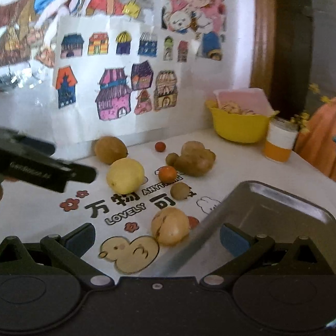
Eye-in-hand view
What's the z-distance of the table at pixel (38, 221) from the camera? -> 0.223 m.
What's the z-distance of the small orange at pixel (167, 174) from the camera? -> 0.328 m.
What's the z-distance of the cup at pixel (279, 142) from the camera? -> 0.427 m.
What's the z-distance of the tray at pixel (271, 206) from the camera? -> 0.294 m.
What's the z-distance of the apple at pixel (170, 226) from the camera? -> 0.210 m.
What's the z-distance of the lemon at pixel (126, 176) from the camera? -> 0.277 m.
